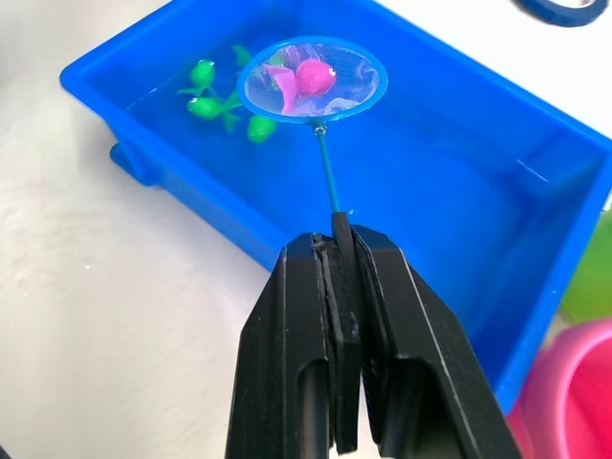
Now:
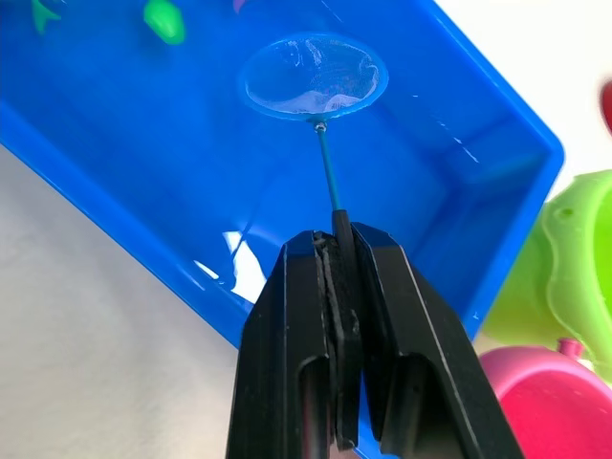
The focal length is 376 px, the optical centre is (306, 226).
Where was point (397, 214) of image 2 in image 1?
[483, 235]
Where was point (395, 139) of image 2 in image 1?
[470, 176]
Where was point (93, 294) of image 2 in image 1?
hidden
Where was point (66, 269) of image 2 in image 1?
[234, 293]
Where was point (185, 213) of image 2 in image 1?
hidden
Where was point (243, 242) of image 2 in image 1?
hidden
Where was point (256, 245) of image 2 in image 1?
hidden
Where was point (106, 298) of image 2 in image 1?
hidden
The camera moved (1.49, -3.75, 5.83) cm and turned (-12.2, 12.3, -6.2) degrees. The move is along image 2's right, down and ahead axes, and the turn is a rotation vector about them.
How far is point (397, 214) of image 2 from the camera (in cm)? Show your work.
Match in image 1: (483, 235)
Lens distortion: small
Without the rotation = (483, 235) rotated by (12.2, -12.3, 6.2) degrees = (396, 170)
Parallax in y = 170 - 214 = -44 px
Pixels from centre = 170 - 226 = -56 px
Depth = (focal length × move down - pixels from centre × move ahead) / parallax = (376 × (-3.75) - (-56) × 5.83) / (-44) = (-1410 - (-326.48)) / (-44) = -1083.52 / (-44) = 24.6 cm
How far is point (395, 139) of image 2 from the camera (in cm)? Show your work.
Match in image 1: (470, 176)
Lens distortion: small
Without the rotation = (470, 176) rotated by (12.2, -12.3, 6.2) degrees = (394, 111)
Parallax in y = 111 - 139 = -28 px
Pixels from centre = 111 - 226 = -115 px
Depth = (focal length × move down - pixels from centre × move ahead) / parallax = (376 × (-3.75) - (-115) × 5.83) / (-28) = (-1410 - (-670.45)) / (-28) = -739.55 / (-28) = 26.4 cm
